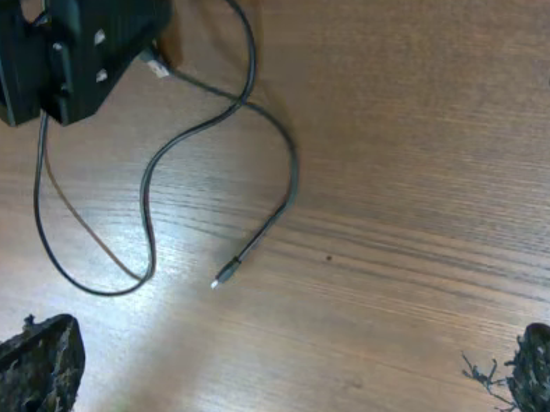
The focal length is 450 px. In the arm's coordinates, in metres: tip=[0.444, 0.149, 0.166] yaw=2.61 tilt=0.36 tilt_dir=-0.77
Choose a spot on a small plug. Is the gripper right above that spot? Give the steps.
Small plug: at (232, 266)
Where the gripper would land: (416, 140)
Offset right in the image ≈ -0.121 m
Offset up in the image ≈ -0.104 m
Image right, in the arm's axes = (cos(yaw), sin(yaw)) = (cos(2.61), sin(2.61)) = (-0.862, 0.507)
Image up, in the arm's axes = (-sin(yaw), cos(yaw)) = (-0.507, -0.862)
Move = offset right · image right + offset up · image up = -0.121 · (-0.862, 0.507) + (-0.104) · (-0.507, -0.862) = (0.157, 0.028) m
Target = tip + move = (0.444, 0.149) + (0.157, 0.028) = (0.601, 0.177) m
Length of the move = √(0.157² + 0.028²) = 0.159 m
Lined up (within 0.02 m)? 0.159 ≥ 0.02, so no
